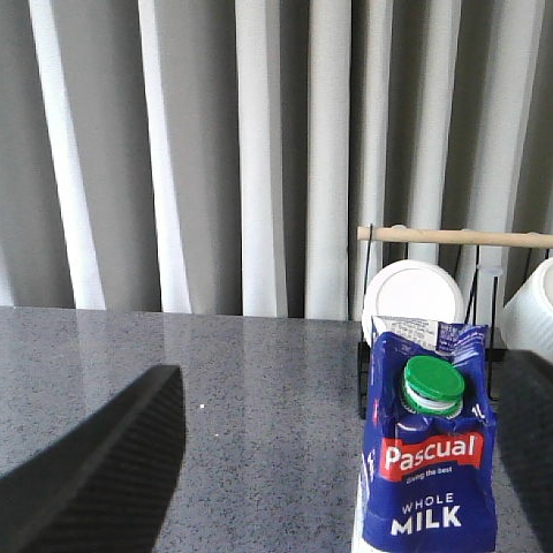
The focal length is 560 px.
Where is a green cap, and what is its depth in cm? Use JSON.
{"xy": [432, 385], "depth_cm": 26.6}
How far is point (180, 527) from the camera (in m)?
0.424
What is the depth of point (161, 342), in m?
0.676
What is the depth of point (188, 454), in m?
0.497
